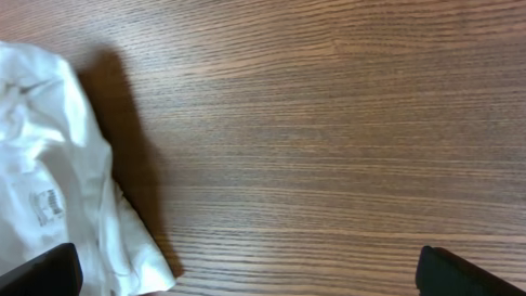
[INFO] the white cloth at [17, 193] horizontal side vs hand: left
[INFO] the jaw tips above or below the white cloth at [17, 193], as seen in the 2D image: below
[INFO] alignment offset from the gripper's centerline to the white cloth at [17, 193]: 18.1 centimetres left, 7.9 centimetres down
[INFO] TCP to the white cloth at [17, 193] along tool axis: 14.6 centimetres
